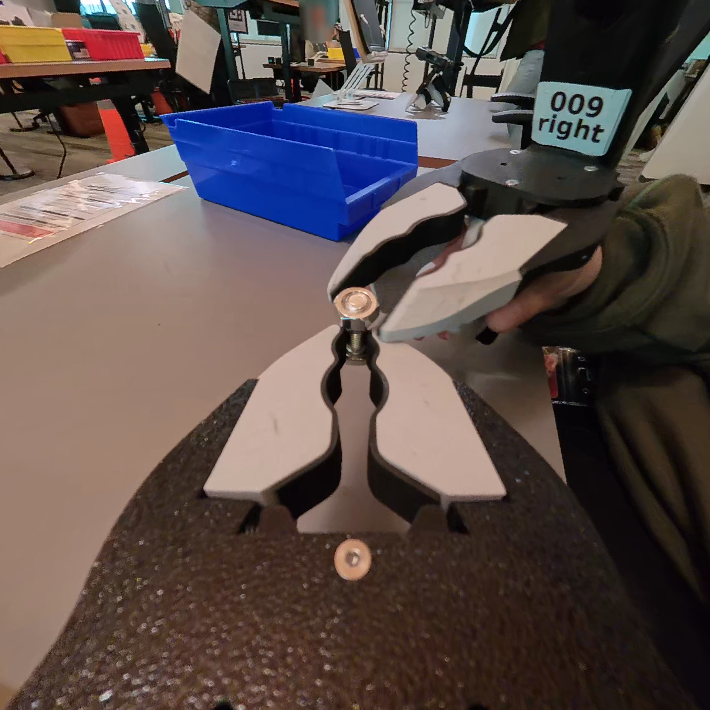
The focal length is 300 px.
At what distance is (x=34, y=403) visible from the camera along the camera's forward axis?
0.203m

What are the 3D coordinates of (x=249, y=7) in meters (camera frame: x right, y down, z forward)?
(-0.828, -2.717, 2.329)

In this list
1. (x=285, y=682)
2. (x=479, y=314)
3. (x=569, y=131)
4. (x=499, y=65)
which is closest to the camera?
(x=285, y=682)

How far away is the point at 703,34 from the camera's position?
0.668 metres

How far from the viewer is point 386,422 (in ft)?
0.260

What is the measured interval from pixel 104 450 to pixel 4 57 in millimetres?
2022

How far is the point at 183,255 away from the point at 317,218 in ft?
0.538

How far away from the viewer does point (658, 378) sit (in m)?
0.218

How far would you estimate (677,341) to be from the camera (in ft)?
0.624

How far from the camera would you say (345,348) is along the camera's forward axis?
4.94 inches

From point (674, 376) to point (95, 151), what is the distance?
461.0 cm

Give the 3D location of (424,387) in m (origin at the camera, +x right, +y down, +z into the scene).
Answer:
(0.021, 0.010, 0.092)

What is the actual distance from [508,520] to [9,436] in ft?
0.913

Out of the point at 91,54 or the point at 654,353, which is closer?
the point at 654,353

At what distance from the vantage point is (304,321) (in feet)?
0.896

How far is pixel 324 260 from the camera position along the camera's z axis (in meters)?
0.350

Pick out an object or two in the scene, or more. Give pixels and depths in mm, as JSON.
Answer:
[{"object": "laminated sheet", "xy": [69, 207], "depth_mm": 428}, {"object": "grey table", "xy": [154, 307], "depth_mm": 280}, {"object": "blue bin", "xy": [292, 165], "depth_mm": 335}, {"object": "silver hex bolt", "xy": [355, 305], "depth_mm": 116}, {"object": "nut", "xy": [355, 358], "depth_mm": 128}]

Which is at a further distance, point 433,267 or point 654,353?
point 654,353
